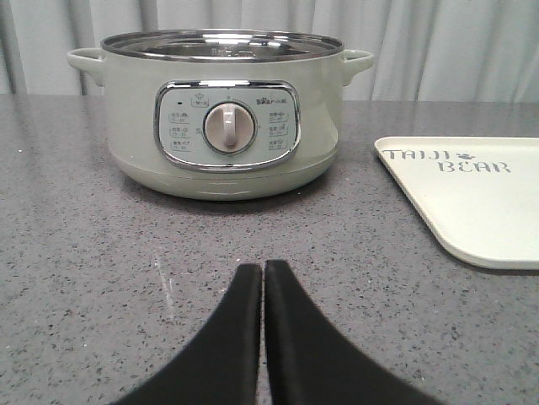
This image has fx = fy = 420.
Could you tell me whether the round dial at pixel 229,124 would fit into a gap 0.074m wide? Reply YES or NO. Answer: YES
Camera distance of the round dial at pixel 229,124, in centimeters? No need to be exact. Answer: approximately 32cm
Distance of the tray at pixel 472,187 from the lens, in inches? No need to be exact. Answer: approximately 17in
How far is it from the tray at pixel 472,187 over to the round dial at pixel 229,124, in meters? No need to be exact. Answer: approximately 0.27m
